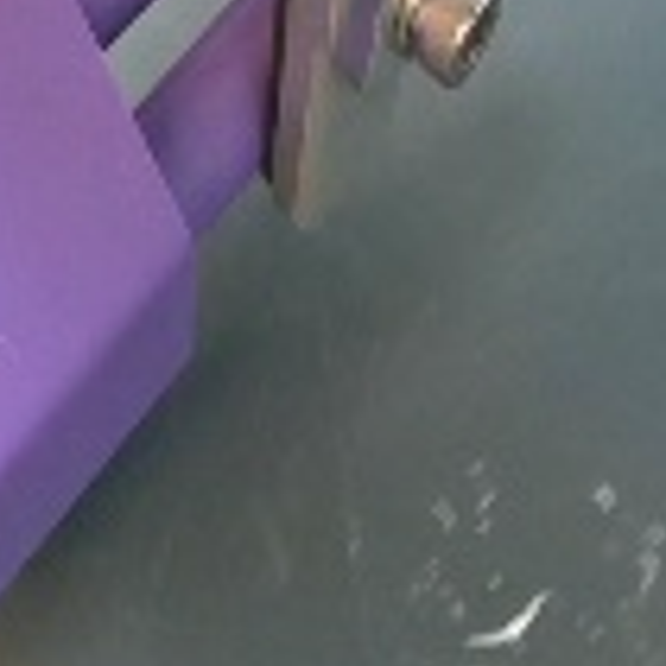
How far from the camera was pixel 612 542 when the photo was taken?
171 millimetres

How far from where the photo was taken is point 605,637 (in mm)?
164

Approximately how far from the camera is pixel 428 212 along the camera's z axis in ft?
0.629

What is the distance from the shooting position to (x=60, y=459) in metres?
0.118

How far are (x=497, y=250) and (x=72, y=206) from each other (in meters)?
0.103

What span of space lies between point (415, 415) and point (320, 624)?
0.033 meters

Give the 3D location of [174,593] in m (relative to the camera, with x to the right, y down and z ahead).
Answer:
(-0.024, 0.029, 0.150)

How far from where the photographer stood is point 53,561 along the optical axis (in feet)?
0.485

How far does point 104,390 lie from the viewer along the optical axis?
118 millimetres

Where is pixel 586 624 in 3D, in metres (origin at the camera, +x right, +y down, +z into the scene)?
(0.038, 0.033, 0.164)

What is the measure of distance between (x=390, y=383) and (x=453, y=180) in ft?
0.126

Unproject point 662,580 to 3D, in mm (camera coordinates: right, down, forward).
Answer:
(51, 29, 171)

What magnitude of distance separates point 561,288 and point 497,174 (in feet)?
0.070

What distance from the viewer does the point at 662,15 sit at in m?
0.229

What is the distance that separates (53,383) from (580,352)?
4.20 inches

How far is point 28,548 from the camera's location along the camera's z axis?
122 millimetres

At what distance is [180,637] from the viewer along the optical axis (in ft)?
0.485

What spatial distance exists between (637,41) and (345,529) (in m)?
0.114
